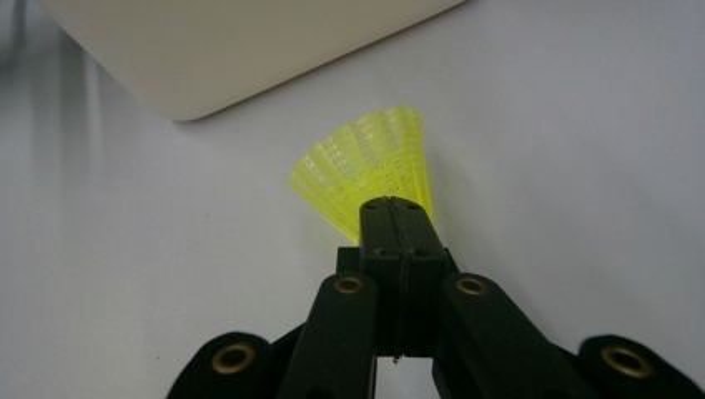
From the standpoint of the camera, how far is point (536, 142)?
0.607 ft

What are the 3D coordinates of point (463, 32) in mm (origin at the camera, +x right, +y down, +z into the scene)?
(72, -108, 230)

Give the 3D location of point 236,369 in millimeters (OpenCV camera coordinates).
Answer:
(-18, 26, 55)

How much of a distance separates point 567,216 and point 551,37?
0.393 feet

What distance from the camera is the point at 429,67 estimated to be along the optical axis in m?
0.221

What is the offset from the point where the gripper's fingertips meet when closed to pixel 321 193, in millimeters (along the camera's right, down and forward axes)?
(-20, -11, 29)

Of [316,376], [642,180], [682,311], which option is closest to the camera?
[316,376]

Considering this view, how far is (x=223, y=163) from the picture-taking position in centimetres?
21.3

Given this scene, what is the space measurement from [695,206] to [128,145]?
308 mm

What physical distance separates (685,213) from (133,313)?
26.0cm

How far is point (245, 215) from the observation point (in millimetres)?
194

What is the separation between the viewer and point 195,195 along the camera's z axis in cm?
20.6

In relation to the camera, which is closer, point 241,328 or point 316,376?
point 316,376

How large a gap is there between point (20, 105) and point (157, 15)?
0.196m

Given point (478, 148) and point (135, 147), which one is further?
point (135, 147)

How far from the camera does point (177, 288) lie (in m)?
0.181

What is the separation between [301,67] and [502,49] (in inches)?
4.84

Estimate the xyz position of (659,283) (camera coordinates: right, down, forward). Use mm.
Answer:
(125, 34, 145)

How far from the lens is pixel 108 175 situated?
22.5 centimetres

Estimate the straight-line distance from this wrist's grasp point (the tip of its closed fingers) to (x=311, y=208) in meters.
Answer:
0.082

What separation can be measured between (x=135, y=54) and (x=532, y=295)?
0.216 m

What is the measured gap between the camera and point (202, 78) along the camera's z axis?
20.0 cm

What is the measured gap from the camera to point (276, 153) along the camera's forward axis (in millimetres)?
209

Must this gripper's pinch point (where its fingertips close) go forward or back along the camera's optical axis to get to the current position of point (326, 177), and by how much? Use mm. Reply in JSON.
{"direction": "forward", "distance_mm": 27}

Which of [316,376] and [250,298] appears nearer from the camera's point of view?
[316,376]

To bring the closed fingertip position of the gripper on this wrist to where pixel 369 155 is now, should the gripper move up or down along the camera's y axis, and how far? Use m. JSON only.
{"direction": "up", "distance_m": 0.025}

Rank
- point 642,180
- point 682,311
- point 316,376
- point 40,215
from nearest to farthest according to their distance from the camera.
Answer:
1. point 316,376
2. point 682,311
3. point 642,180
4. point 40,215
